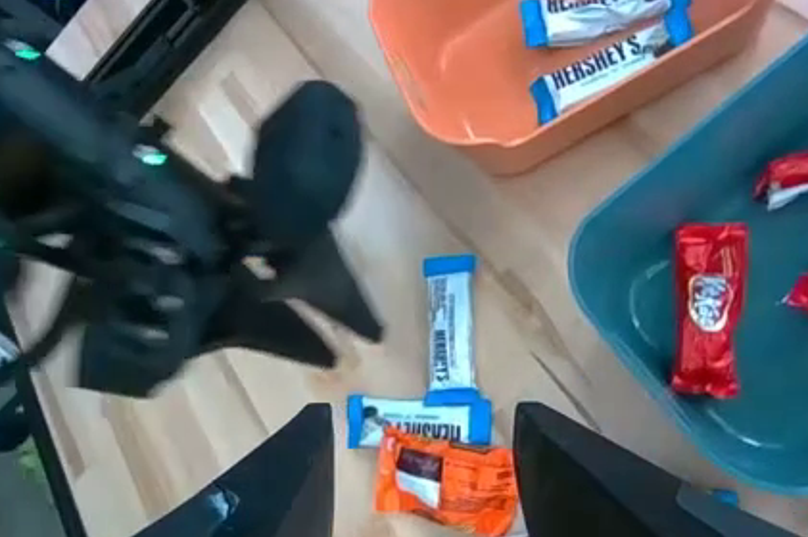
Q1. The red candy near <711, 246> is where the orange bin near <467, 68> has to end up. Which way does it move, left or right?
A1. right

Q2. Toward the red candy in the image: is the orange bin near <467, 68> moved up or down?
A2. down

